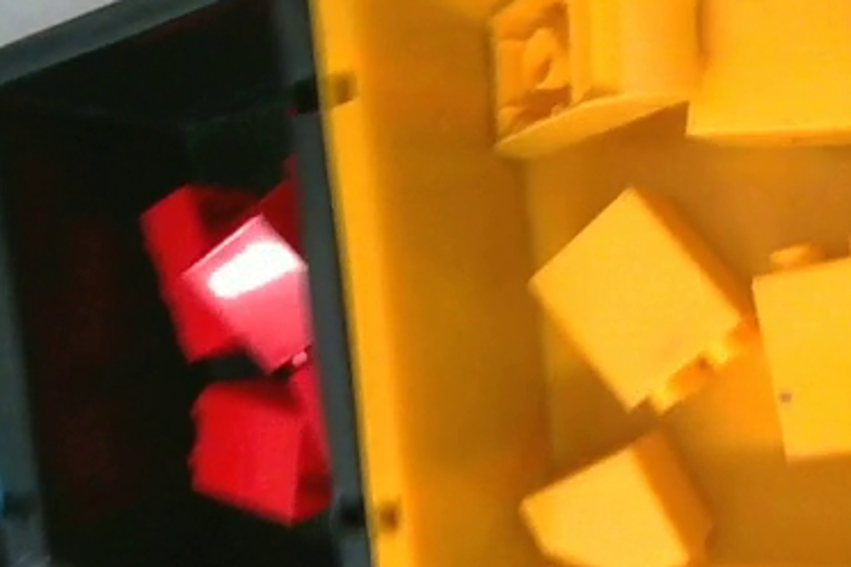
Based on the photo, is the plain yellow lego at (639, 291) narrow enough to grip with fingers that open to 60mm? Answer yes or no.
yes
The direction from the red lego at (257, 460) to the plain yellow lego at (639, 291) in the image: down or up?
up
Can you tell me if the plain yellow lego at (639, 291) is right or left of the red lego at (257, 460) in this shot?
right
